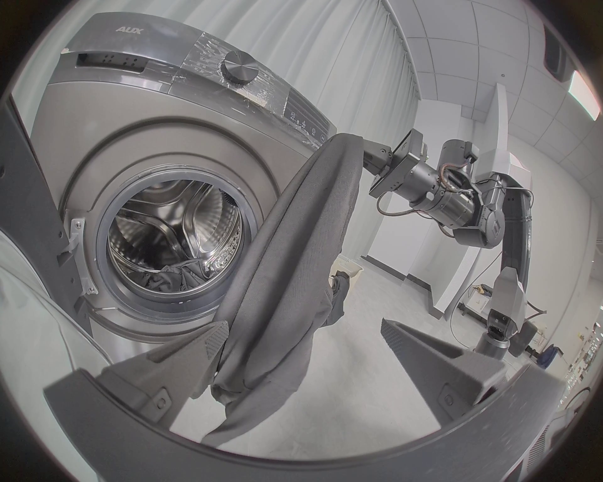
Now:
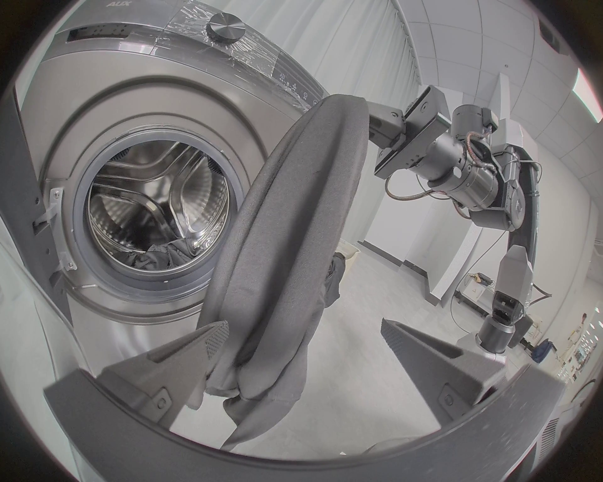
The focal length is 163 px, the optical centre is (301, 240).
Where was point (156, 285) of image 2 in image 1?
[172, 306]
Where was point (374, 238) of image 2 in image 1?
[377, 253]
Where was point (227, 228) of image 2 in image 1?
[242, 253]
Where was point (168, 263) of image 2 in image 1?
[181, 284]
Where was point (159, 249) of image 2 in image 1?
[172, 270]
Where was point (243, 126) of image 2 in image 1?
[258, 164]
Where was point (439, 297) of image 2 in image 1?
[442, 310]
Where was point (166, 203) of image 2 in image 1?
[178, 226]
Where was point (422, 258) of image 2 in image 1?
[425, 271]
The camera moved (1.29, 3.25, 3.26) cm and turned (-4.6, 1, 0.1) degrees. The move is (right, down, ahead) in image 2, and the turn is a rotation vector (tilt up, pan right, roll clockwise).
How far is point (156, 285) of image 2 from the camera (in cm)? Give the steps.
In image 1: (172, 306)
Lens distortion: too large to triangulate
Depth by eye ≈ 27.2 cm
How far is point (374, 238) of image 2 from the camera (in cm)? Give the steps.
In image 1: (377, 253)
Lens distortion: small
With the camera's turn undone = (377, 253) rotated by (4.6, -1, -0.1) degrees = (373, 240)
Parallax in y = 240 - 238 = 2 px, too small to triangulate
Depth by eye ≈ 236.1 cm
